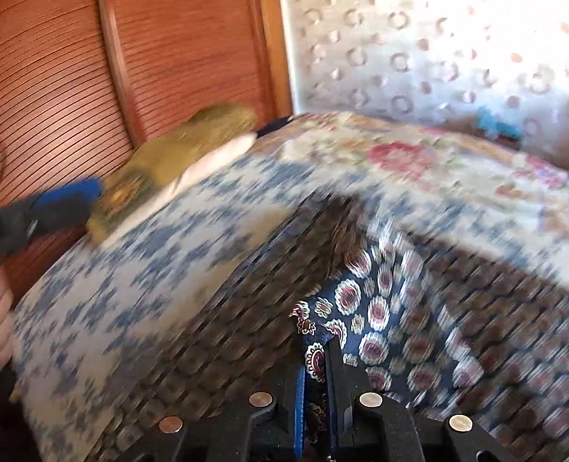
How far away from the viewer does point (375, 21) sit in centimeters? A rough figure will do. Answer in JSON. -> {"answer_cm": 150}
How far away from the viewer does point (265, 398) sit in centimeters? A rough figure will do. Answer in JSON. -> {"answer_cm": 7}
How far away from the viewer does point (416, 56) sit in centimeters? A rough figure will do. Answer in JSON. -> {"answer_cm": 148}
